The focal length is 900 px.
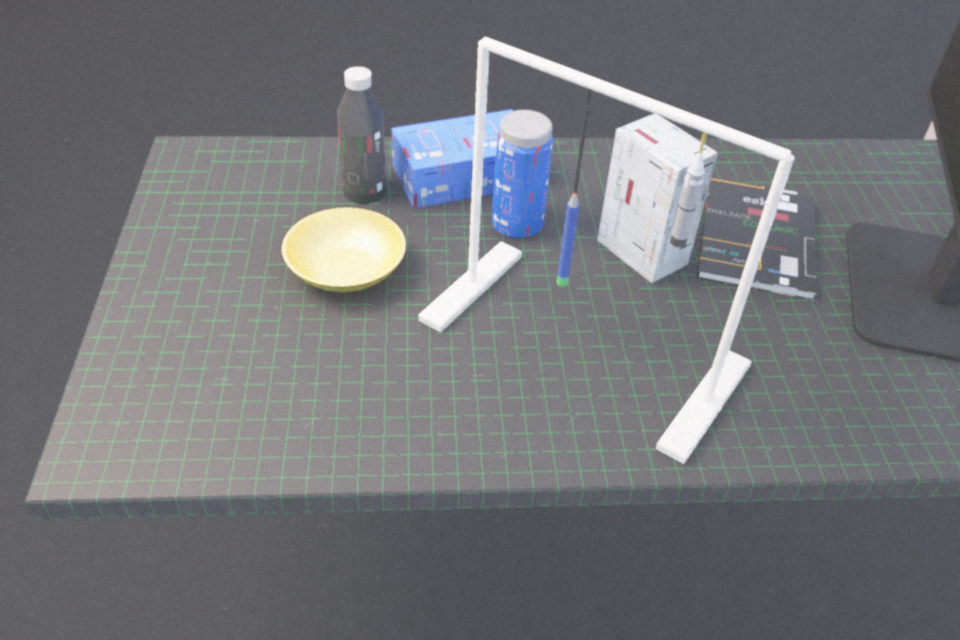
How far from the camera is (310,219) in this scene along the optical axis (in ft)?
3.475

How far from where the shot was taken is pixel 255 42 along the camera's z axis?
2898 millimetres

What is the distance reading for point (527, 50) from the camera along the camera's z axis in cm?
293.8

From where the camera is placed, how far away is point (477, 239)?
3.213 feet

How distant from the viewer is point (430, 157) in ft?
3.662

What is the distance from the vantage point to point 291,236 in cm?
103.8

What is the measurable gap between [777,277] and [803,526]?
2.594ft

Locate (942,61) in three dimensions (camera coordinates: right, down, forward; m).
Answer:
(0.592, -0.331, 1.152)

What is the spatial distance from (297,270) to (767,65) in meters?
2.366

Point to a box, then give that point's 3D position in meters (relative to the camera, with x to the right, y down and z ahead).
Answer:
[650, 195], at (0.189, -0.138, 0.995)

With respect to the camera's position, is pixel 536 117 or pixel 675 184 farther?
pixel 536 117

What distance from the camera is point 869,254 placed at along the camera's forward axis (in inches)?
43.11

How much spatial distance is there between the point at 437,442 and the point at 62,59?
2447mm

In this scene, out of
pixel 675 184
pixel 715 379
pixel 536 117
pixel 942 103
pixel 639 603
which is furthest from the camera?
pixel 639 603

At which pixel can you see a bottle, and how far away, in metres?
[361,140], 1.074 metres

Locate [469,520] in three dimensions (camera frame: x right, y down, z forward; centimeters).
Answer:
(-1.9, 36.7, 164.6)

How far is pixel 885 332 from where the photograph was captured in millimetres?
997

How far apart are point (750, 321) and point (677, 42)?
224.3cm

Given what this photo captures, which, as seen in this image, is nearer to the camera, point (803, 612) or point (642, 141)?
point (642, 141)
